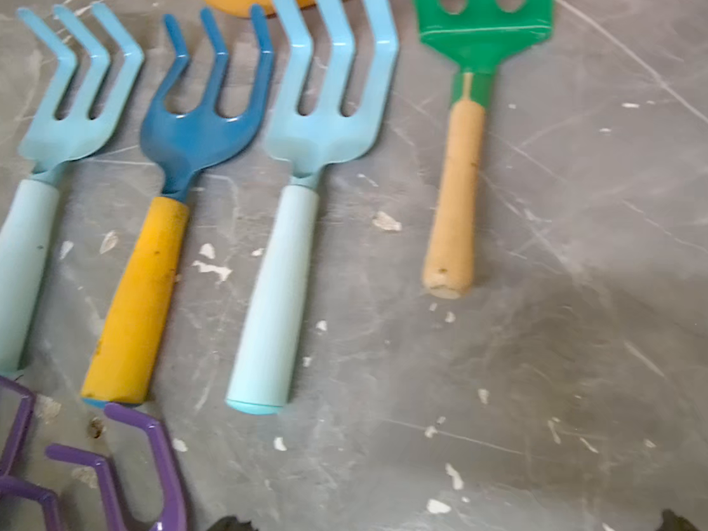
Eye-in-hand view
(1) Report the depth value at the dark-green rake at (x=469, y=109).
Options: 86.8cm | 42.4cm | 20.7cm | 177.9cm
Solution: 20.7cm
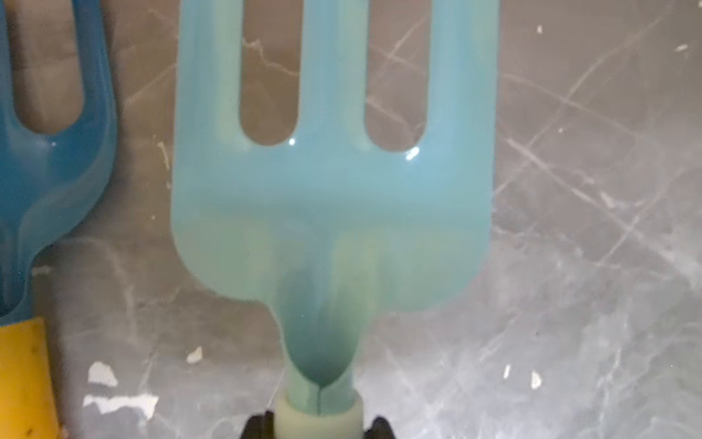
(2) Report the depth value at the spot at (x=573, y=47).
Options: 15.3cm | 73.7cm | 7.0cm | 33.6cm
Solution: 15.3cm
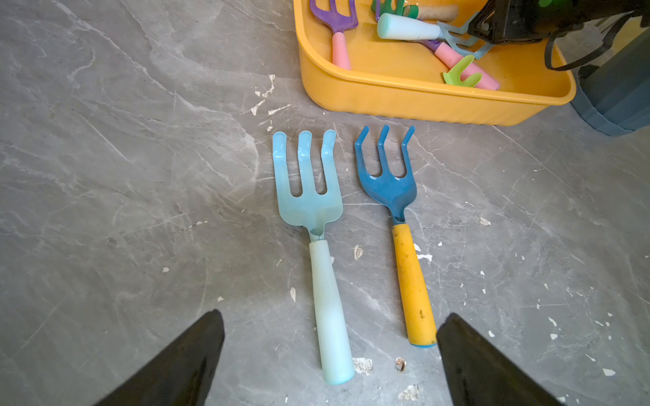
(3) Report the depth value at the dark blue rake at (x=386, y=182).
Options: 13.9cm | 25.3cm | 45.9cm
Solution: 25.3cm
